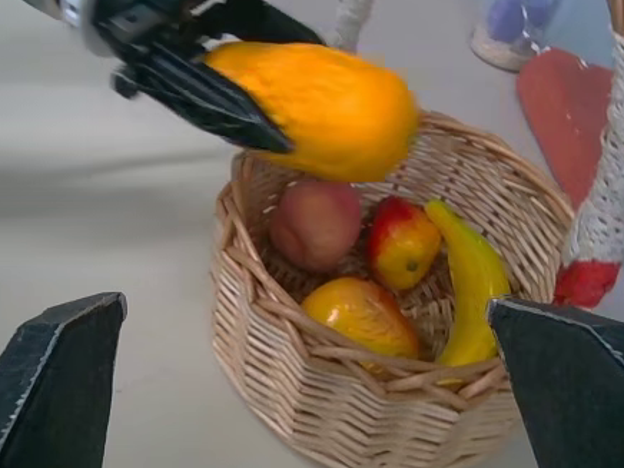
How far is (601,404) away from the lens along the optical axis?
75 mm

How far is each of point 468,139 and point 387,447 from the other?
0.628 ft

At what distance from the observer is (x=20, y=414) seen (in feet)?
0.194

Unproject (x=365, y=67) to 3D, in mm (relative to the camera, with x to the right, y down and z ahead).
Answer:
(21, -65, 226)

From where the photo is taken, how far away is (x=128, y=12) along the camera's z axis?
0.703 ft

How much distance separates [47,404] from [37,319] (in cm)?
1.6

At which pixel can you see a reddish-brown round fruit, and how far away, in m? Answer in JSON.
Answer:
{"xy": [317, 223], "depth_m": 0.331}

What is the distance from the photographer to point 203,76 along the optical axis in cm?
21.6

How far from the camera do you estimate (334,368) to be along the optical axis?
222 millimetres

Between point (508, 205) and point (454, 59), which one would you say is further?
point (454, 59)

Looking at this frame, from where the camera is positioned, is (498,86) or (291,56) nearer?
(291,56)

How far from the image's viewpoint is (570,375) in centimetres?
8.2

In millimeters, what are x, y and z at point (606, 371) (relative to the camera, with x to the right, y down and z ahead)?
(38, 18, 75)

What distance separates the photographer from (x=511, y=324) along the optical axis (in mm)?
99

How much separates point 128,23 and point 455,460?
23.8 centimetres

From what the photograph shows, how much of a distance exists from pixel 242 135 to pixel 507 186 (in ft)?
0.633

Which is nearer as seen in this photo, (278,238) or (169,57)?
(169,57)

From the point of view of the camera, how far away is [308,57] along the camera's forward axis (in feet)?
0.741
